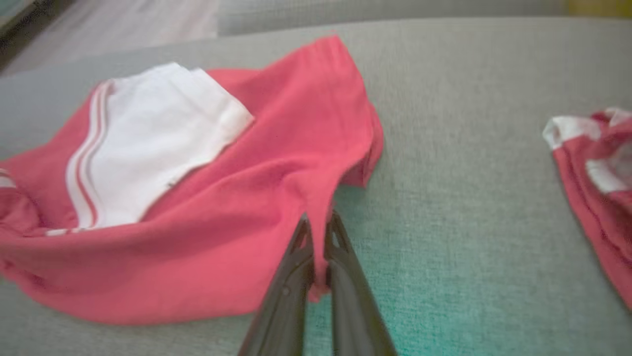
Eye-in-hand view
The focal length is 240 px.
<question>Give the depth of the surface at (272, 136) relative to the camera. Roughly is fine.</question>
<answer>approx. 0.14 metres</answer>
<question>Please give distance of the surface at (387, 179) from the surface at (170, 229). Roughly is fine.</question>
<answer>approx. 0.12 metres</answer>
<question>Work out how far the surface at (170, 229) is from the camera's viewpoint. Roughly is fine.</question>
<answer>approx. 0.12 metres</answer>
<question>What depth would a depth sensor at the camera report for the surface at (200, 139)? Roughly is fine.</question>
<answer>approx. 0.15 metres</answer>
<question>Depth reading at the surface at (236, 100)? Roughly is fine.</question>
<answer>approx. 0.15 metres</answer>
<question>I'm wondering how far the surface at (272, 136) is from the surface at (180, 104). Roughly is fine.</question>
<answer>approx. 0.07 metres</answer>
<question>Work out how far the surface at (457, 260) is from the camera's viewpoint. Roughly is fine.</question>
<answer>approx. 0.11 metres</answer>
